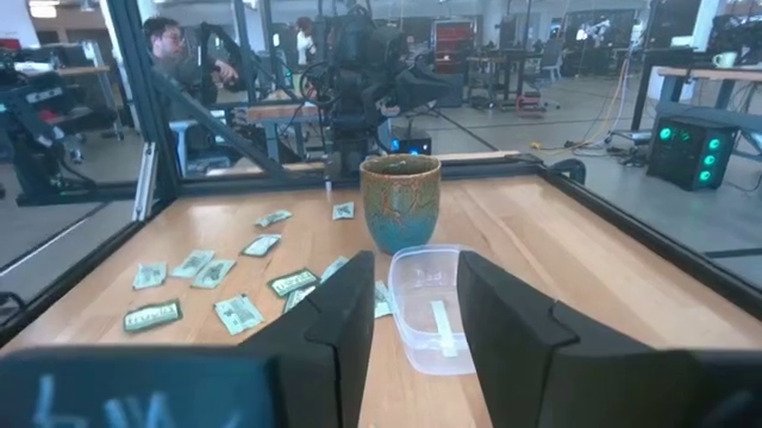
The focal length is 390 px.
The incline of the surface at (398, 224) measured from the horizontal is 80°.
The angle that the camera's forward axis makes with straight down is 67°.
